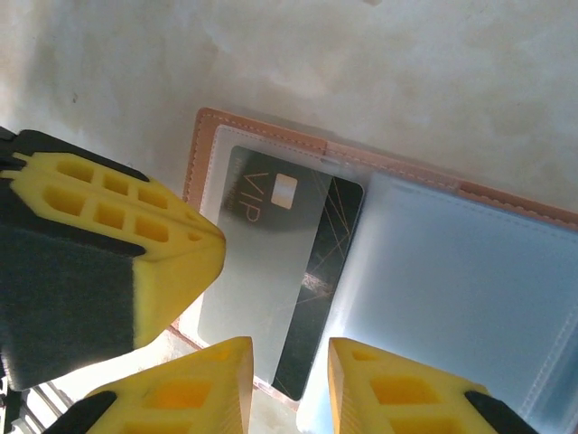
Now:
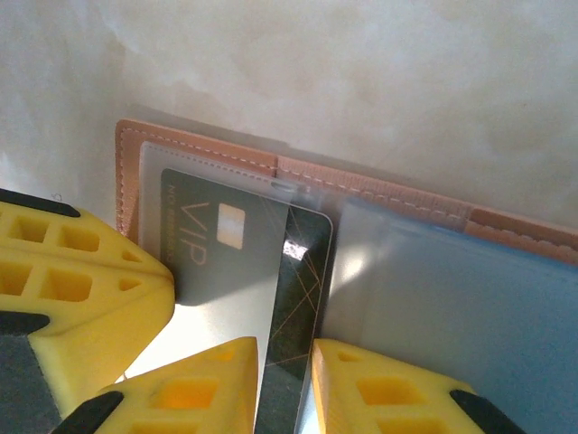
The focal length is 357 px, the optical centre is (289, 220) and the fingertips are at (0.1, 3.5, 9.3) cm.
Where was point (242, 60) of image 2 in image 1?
[315, 64]
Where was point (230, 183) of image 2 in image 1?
[288, 158]
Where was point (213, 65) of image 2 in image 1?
[291, 66]
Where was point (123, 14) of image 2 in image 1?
[221, 22]
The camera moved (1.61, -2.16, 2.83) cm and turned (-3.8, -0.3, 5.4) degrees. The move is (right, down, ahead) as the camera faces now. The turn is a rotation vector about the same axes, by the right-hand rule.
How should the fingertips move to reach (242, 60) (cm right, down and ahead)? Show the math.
Same point in image 1: (315, 64)
Lens distortion: small
Corrected for the turn = (315, 64) rotated by (3.8, 0.3, -5.4) degrees = (301, 33)
Shift in x = 301 − 242 = 59 px
Pixels from centre = 301 − 289 = 12 px
Depth = (focal length × move right − pixels from centre × move ahead) / shift = (357 × 1.61 − 12 × 2.83) / 59 = (574.77 − 33.96) / 59 = 540.81 / 59 = 9.2 cm
Right of the camera = (x − centre x) × depth / focal length = (242 − 289) × 9.2 / 357 = -1.2 cm
Down from the camera = (y − centre y) × depth / focal length = (60 − 220) × 9.2 / 357 = -4.1 cm
Offset = (right, down, depth) − fingertips = (-1.2, -4.1, 9.2) − (0.1, 3.5, 9.3) = (-1.3, -7.6, -0.1) cm
Is that point where the fingertips would close? no
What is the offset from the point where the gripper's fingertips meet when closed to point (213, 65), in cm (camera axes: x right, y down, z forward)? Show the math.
Same point in image 1: (291, 66)
Lens distortion: small
Corrected for the turn = (291, 66) rotated by (3.8, 0.3, -5.4) degrees = (277, 38)
Shift in x = 277 − 213 = 64 px
Pixels from centre = 277 − 289 = -12 px
Depth = (focal length × move right − pixels from centre × move ahead) / shift = (357 × 1.61 − (-12) × 2.83) / 64 = (574.77 − (-33.96)) / 64 = 608.73 / 64 = 9.5 cm
Right of the camera = (x − centre x) × depth / focal length = (213 − 289) × 9.5 / 357 = -2.0 cm
Down from the camera = (y − centre y) × depth / focal length = (65 − 220) × 9.5 / 357 = -4.1 cm
Offset = (right, down, depth) − fingertips = (-2.0, -4.1, 9.5) − (0.1, 3.5, 9.3) = (-2.1, -7.6, 0.2) cm
Is that point where the fingertips would close? no
